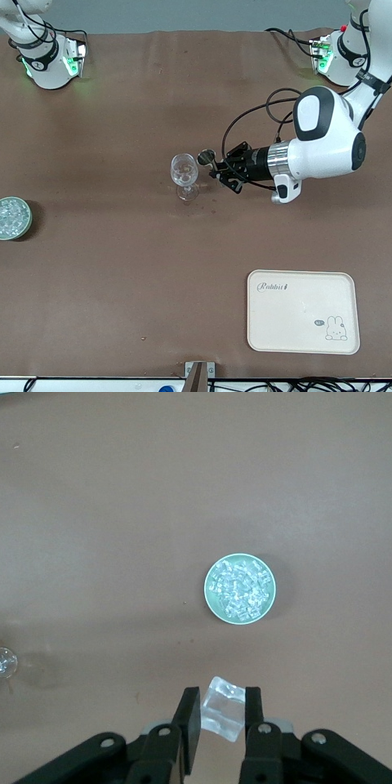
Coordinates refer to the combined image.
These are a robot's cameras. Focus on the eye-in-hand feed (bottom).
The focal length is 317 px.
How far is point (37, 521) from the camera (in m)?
0.648
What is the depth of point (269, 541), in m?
0.635
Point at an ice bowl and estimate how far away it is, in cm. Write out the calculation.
Pixel: (240, 588)
Edge pixels: (204, 589), (276, 589)
Size in the image = 276 - 204 = 72 px
True size ≈ 13.7 cm
Depth = focal length · true size / size in the image = 317 · 13.7 / 72 = 60.3 cm
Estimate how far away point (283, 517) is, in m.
0.629
